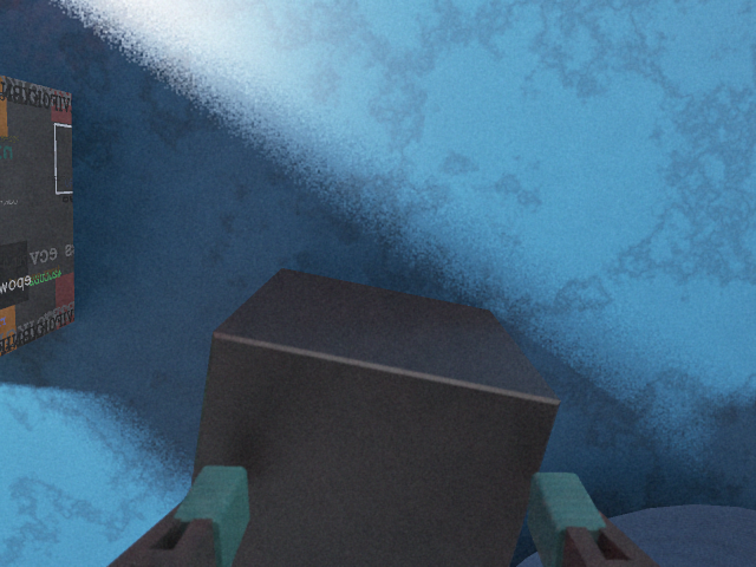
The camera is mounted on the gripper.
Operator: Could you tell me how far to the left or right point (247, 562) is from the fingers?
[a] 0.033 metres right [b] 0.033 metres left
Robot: [b]
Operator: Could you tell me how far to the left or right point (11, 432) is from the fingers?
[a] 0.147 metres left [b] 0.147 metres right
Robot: [a]
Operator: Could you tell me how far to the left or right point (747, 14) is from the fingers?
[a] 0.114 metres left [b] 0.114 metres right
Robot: [b]
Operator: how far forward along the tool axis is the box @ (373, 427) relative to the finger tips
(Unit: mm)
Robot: 8 millimetres
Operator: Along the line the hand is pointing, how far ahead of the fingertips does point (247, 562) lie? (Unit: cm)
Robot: 0.7 centimetres
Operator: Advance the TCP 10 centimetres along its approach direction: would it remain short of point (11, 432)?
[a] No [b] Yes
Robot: [a]
